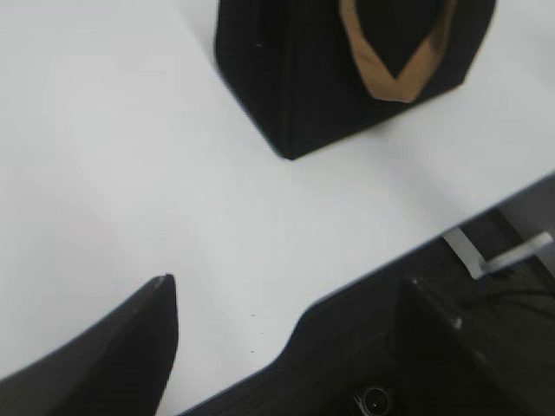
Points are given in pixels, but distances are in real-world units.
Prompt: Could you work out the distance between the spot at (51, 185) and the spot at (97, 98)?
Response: 10.8 cm

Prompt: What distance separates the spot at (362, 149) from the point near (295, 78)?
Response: 12.0 cm

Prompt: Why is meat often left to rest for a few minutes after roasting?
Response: Resting helps the meat hold on to its juices when it is cut.

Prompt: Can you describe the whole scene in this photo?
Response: A black object with a tan, V-shaped strip on it sits on a plain white surface near the top of the view. Dark, blurry gripper parts show along the bottom edge. Past the edge of the white surface, at the lower right, there is a dark area with a pale bar-like piece in it.

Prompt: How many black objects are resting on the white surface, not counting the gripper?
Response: One

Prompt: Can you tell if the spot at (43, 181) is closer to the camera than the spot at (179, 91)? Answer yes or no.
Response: yes

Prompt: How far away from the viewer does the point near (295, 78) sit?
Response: 35.7 cm

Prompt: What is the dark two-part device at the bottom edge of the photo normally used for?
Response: Gripping and picking things up

